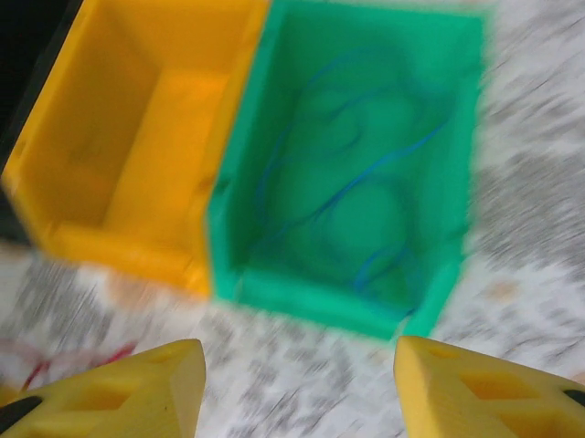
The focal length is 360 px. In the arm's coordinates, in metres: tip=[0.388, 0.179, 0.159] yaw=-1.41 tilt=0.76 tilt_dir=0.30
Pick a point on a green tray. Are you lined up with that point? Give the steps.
Green tray: pixel (352, 84)
Where the gripper would land, going straight down: (326, 342)
Error right in the image: about 0.027 m
Error up in the image: about 0.175 m
Image right, in the arm's axes = (cos(yaw), sin(yaw)) = (cos(-1.41), sin(-1.41)) = (0.160, -0.987)
Image up, in the arm's axes = (-sin(yaw), cos(yaw)) = (0.987, 0.160)
Move = error right * image right + error up * image up = 0.027 * (0.160, -0.987) + 0.175 * (0.987, 0.160) = (0.177, 0.001) m
Goal = tip + move = (0.388, 0.179) + (0.177, 0.001) = (0.565, 0.180) m
Length of the move = sqrt(0.177^2 + 0.001^2) = 0.177 m
Lined up (within 0.02 m)? 0.177 >= 0.02, so no
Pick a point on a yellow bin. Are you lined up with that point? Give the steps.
Yellow bin: pixel (108, 177)
Where the gripper would land, going straight down: (326, 342)
Error right in the image: about -0.153 m
Error up in the image: about 0.117 m
Image right, in the arm's axes = (cos(yaw), sin(yaw)) = (cos(-1.41), sin(-1.41)) = (0.160, -0.987)
Image up, in the arm's axes = (-sin(yaw), cos(yaw)) = (0.987, 0.160)
Move = error right * image right + error up * image up = -0.153 * (0.160, -0.987) + 0.117 * (0.987, 0.160) = (0.091, 0.170) m
Goal = tip + move = (0.388, 0.179) + (0.091, 0.170) = (0.479, 0.349) m
Length of the move = sqrt(0.091^2 + 0.170^2) = 0.193 m
Lined up (within 0.02 m)? 0.193 >= 0.02, so no
